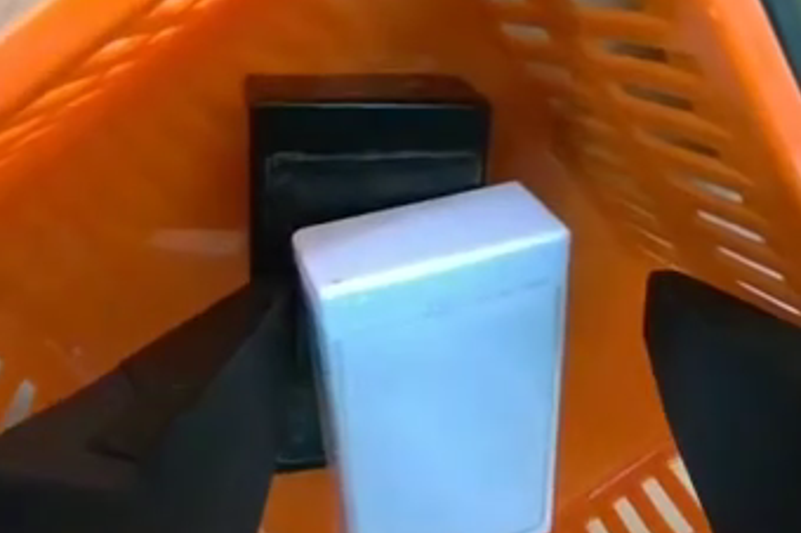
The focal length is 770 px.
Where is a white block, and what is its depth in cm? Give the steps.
Pixel: (437, 359)
Opposite edges: (324, 407), (561, 366)
Span in pixels = √((561 - 324)² + (407 - 366)²) = 241 px
True span ≈ 3.3 cm
Distance = focal length · true span / span in pixels = 770 · 3.3 / 241 = 10.5 cm
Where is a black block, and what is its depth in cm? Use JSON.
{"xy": [363, 159], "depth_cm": 10.5}
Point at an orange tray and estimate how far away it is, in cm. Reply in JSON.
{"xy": [118, 227], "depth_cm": 12.2}
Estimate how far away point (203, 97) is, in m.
0.118
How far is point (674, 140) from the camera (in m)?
0.093
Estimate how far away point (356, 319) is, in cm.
9.2
